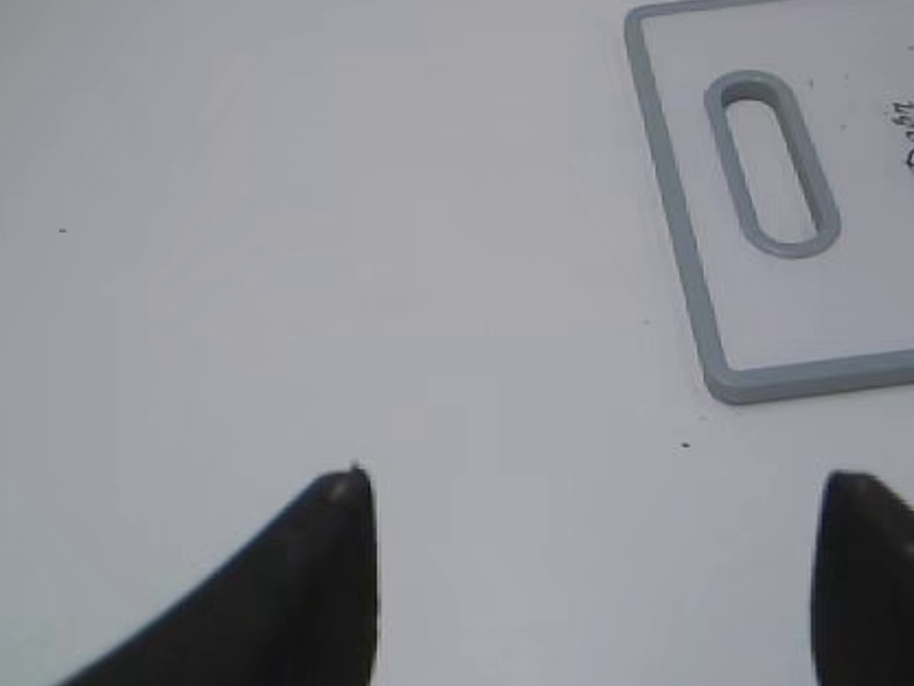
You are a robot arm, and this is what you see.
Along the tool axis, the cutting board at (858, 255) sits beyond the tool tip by 12 inches.
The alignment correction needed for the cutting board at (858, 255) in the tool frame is 4 inches to the right and 3 inches down.
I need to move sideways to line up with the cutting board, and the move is 4 inches to the right.
